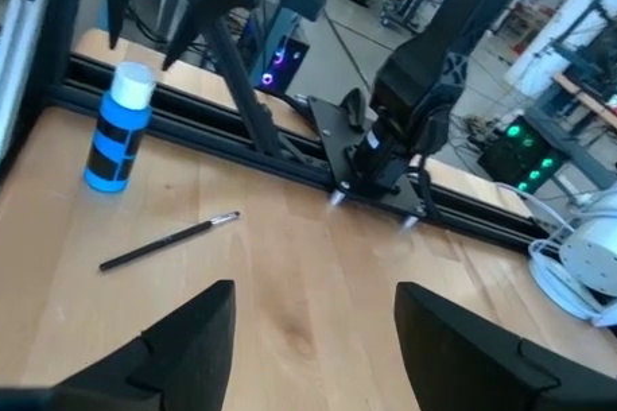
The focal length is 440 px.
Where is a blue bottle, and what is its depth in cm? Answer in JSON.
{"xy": [124, 109], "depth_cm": 30.1}
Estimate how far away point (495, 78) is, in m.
4.026
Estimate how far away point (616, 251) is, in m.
0.490
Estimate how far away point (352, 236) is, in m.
0.460
